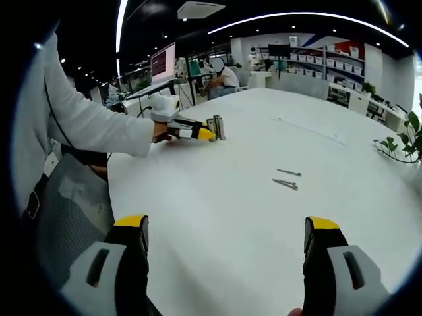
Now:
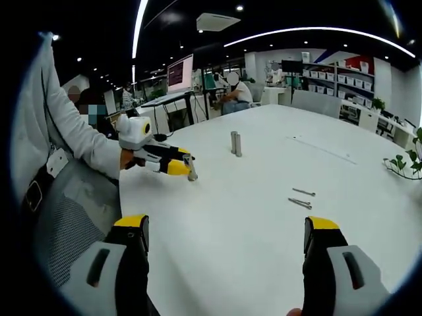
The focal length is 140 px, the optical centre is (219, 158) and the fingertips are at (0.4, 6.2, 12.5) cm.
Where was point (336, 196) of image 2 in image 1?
[324, 177]
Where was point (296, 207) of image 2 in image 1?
[281, 187]
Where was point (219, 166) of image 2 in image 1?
[204, 151]
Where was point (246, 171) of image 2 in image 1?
[231, 154]
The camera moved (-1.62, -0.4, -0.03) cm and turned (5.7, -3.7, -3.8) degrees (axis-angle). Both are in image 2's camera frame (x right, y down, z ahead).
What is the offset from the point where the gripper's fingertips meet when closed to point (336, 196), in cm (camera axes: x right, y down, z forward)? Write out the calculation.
Match in image 1: (324, 177)
Lens distortion: too large to triangulate
Estimated depth ≈ 21.0 cm
Right of the camera ≈ 24.8 cm
Down from the camera ≈ 8.0 cm
Offset = (right, down, depth) - fingertips = (24.8, 8.0, 21.0) - (0.4, 6.2, 12.5) = (24.4, 1.8, 8.5) cm
If I closed now, would that point be between the fingertips? no
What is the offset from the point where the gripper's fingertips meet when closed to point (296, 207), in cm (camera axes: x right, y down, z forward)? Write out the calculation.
Match in image 1: (281, 187)
Lens distortion: too large to triangulate
Estimated depth ≈ 21.8 cm
Right of the camera ≈ 14.1 cm
Down from the camera ≈ 8.9 cm
Offset = (right, down, depth) - fingertips = (14.1, 8.9, 21.8) - (0.4, 6.2, 12.5) = (13.7, 2.7, 9.3) cm
If I closed now, would that point be between the fingertips? no
